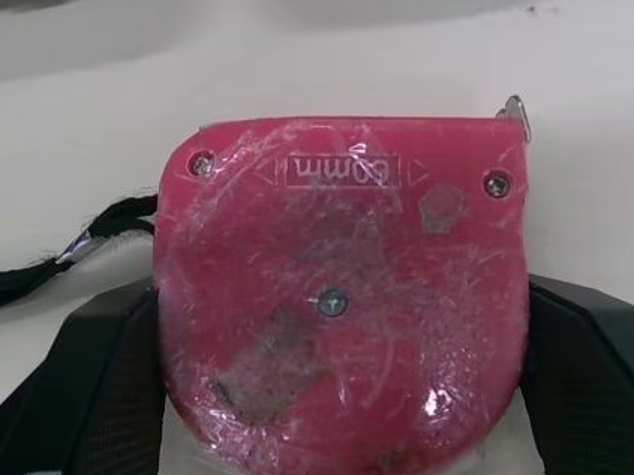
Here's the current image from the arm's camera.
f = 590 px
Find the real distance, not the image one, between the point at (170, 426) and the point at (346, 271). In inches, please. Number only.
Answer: 1.6
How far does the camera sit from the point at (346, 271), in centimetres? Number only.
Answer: 8.7
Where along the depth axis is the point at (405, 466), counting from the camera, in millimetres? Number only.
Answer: 83
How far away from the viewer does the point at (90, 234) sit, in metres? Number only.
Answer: 0.106
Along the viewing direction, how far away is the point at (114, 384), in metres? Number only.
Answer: 0.070
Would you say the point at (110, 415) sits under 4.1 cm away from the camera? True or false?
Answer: False
